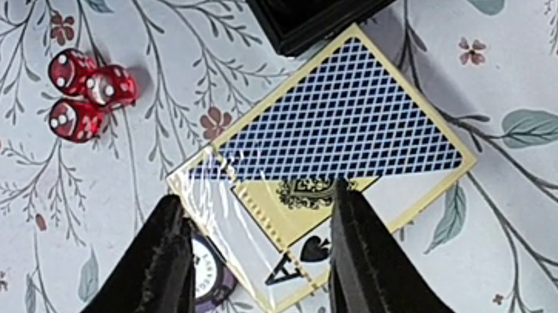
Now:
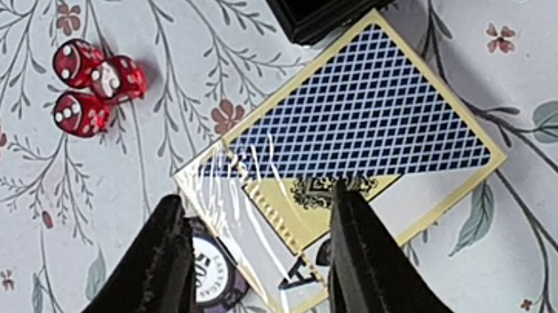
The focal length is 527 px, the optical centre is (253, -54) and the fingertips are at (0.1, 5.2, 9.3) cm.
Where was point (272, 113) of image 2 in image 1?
[258, 119]
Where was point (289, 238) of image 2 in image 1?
[275, 236]
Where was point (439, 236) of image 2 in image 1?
[415, 235]
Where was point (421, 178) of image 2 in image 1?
[397, 179]
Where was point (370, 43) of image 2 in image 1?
[350, 55]
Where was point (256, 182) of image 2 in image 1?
[244, 184]
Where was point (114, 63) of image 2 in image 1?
[108, 72]
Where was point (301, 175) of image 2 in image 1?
[286, 177]
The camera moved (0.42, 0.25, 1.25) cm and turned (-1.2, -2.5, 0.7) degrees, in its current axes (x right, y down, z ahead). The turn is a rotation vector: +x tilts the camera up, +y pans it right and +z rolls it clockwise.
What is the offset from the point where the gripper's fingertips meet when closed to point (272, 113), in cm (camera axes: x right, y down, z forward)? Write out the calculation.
Same point in image 1: (258, 119)
Lens distortion: small
With the camera's turn undone = (258, 119) rotated by (1.2, 2.5, -0.7) degrees = (283, 107)
Parallax in x = 283 - 272 = 11 px
Pixels from centre = 283 - 253 = 30 px
Depth = (focal length * move right - pixels from centre * move ahead) / parallax = (527 * 0.42 - 30 * 1.25) / 11 = (221.34 - 37.5) / 11 = 183.84 / 11 = 16.7 cm
Right of the camera: about 0.6 cm
Down from the camera: about 5.5 cm
Offset = (right, down, depth) - fingertips = (0.6, 5.5, 16.7) - (0.1, 5.2, 9.3) = (0.5, 0.3, 7.4) cm
Between the fingers? no
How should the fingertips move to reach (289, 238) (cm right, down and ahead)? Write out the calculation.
Same point in image 1: (275, 236)
Lens distortion: too large to triangulate
Depth by eye: about 14.9 cm
Right of the camera: about 1.1 cm
Down from the camera: about 9.2 cm
Offset = (right, down, depth) - fingertips = (1.1, 9.2, 14.9) - (0.1, 5.2, 9.3) = (1.0, 4.0, 5.6) cm
Between the fingers? no
